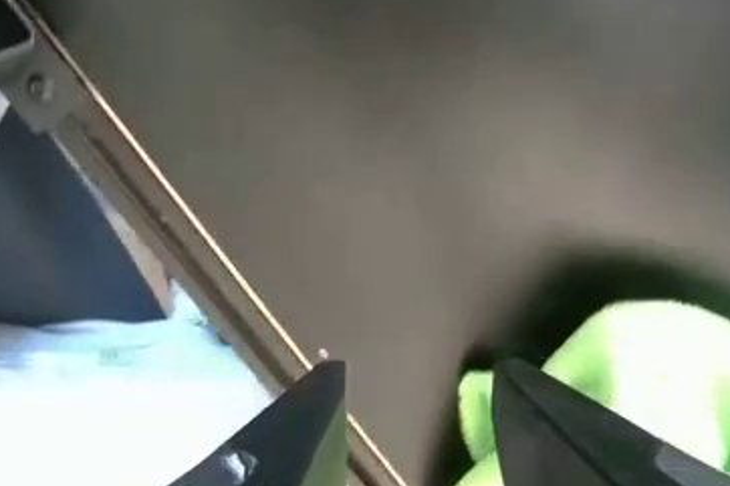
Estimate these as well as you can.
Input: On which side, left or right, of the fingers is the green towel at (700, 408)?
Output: Right
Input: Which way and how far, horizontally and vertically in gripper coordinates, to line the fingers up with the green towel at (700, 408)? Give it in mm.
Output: Right by 90 millimeters, then down by 51 millimeters
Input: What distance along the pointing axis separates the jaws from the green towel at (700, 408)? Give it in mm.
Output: 79 millimeters
